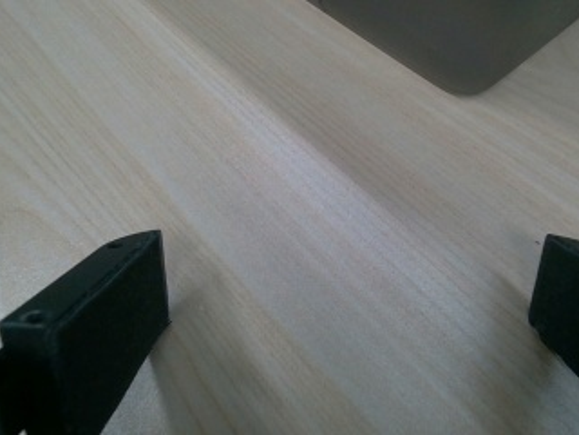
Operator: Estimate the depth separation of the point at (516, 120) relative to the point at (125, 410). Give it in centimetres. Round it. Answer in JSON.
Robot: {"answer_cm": 3}
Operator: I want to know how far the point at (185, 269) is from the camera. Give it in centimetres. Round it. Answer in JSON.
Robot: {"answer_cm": 11}
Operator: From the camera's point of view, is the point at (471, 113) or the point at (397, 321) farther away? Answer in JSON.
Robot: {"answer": "point at (471, 113)"}
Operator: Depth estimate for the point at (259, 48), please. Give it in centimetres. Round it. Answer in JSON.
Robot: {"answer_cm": 14}
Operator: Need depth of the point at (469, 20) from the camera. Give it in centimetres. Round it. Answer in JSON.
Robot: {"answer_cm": 14}
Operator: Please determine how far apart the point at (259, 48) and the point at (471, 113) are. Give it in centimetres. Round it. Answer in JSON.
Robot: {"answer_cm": 8}
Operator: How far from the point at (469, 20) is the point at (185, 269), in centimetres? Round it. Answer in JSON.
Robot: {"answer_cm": 13}
